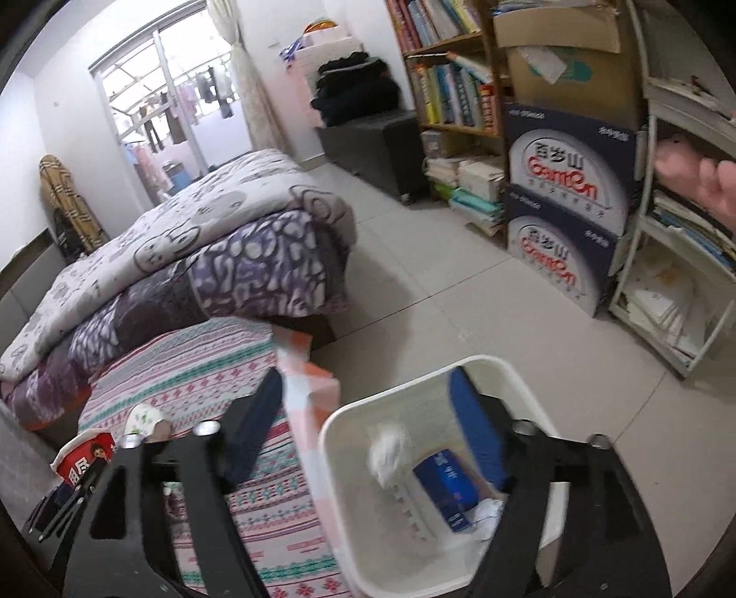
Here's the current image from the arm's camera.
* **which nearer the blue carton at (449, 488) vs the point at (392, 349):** The blue carton at (449, 488)
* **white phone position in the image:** White phone not visible
